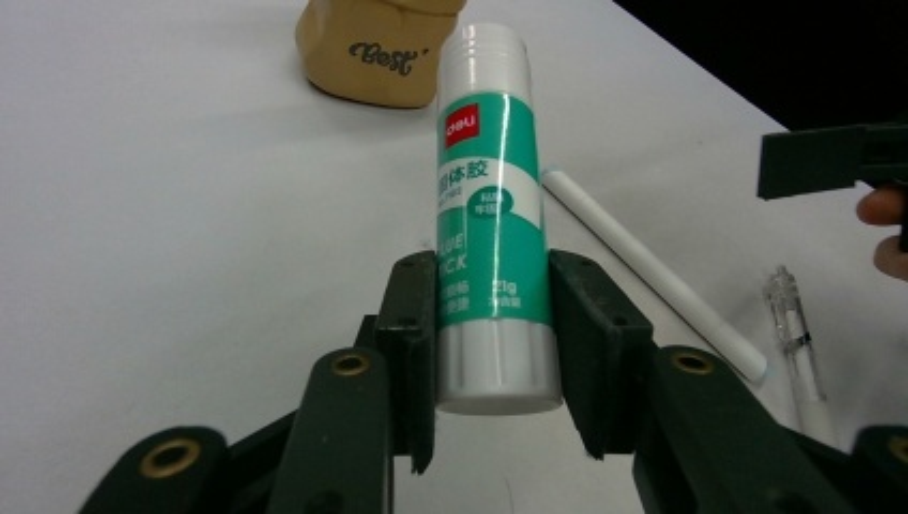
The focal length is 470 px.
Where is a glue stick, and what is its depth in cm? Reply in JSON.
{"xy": [500, 380], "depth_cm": 7.4}
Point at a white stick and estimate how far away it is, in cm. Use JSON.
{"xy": [722, 337], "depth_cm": 21.6}
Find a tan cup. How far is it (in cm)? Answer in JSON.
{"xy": [369, 41], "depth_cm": 22.8}
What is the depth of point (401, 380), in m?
0.069
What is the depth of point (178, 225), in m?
0.174
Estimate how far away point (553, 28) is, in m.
0.432
